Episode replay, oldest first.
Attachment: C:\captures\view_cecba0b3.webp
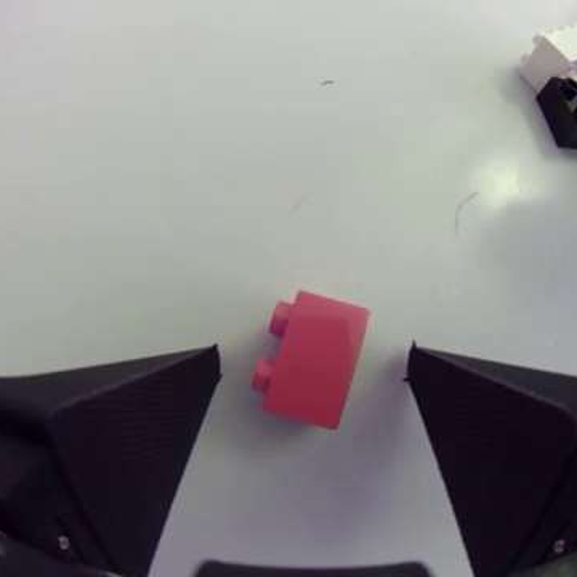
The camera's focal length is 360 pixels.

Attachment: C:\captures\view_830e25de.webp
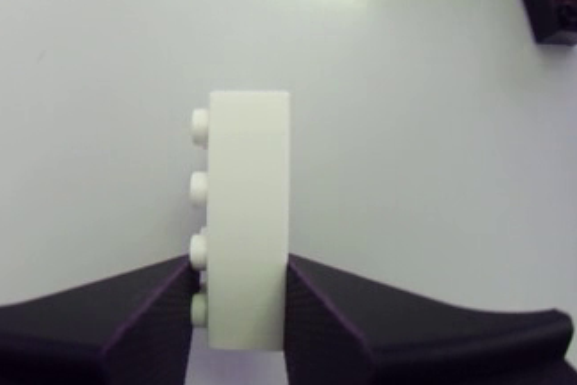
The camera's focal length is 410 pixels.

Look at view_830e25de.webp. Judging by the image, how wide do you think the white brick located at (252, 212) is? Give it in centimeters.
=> About 2.3 centimetres
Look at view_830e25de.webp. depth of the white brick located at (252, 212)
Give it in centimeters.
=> About 10.7 centimetres
